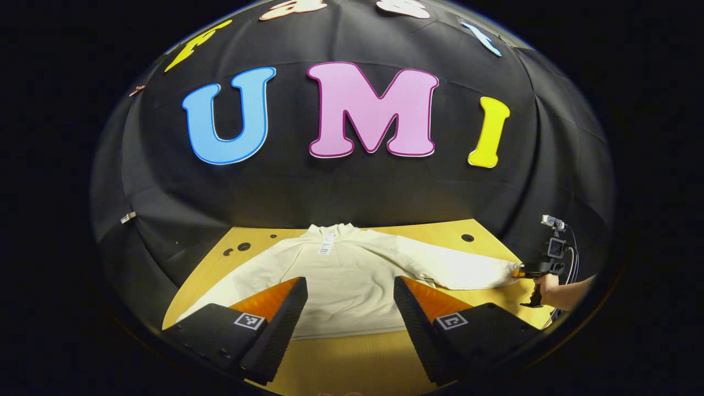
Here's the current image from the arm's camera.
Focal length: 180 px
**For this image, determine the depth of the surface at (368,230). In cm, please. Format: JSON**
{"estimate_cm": 62.0}

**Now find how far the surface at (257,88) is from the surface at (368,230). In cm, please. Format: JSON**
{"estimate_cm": 62.4}

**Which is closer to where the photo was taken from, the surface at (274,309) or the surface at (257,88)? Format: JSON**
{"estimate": "surface at (274,309)"}

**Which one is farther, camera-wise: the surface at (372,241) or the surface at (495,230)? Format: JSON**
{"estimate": "surface at (495,230)"}

